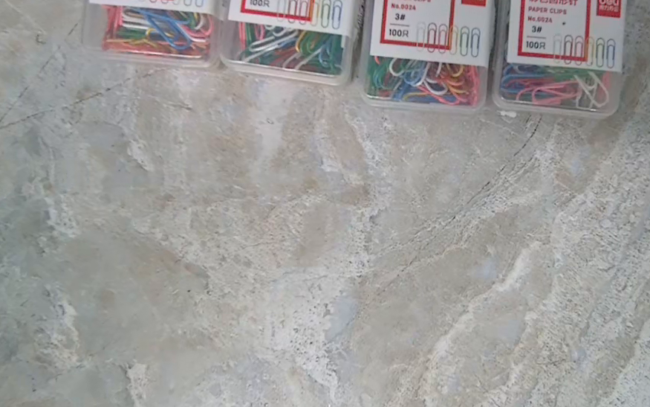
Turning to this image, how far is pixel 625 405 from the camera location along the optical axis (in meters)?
0.205

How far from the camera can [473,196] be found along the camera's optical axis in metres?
0.216

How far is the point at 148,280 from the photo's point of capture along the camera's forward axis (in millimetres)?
238

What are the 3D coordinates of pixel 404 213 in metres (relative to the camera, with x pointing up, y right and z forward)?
(-0.004, 0.037, 0.221)

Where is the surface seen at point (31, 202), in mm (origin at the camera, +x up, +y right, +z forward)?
(2, -121, 246)

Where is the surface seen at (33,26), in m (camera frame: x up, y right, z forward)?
(0.073, -0.123, 0.247)

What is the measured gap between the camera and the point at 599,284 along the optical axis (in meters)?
0.207

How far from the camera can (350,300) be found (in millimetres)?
225

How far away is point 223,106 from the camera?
0.766 feet

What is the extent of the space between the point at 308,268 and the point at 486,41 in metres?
0.118

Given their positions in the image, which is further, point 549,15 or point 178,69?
point 178,69

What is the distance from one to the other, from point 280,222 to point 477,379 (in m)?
0.108

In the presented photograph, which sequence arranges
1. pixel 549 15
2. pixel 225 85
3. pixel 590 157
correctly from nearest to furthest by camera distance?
pixel 549 15 → pixel 590 157 → pixel 225 85

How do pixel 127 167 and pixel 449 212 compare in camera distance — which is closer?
pixel 449 212

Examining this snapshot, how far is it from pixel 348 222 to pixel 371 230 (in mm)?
11

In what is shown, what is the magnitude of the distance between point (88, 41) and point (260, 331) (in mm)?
131

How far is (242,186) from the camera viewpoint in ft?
0.762

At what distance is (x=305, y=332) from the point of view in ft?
0.748

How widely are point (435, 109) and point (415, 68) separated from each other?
0.059 ft

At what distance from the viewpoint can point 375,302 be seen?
0.223m

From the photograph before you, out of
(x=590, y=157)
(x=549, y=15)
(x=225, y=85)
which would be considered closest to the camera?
(x=549, y=15)

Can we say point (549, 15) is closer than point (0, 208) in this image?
Yes

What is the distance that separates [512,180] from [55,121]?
202 millimetres
